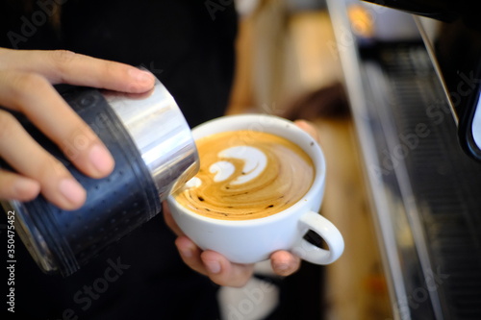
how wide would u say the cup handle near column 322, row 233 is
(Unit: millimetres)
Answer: ~32 mm
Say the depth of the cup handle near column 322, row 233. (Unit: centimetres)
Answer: ~44.7 cm
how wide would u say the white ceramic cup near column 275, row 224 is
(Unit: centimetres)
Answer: ~9.5 cm
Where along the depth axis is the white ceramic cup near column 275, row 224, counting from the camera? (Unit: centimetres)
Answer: ~45.0 cm
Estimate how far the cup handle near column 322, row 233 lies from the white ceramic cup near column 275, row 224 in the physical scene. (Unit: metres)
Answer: ~0.030 m
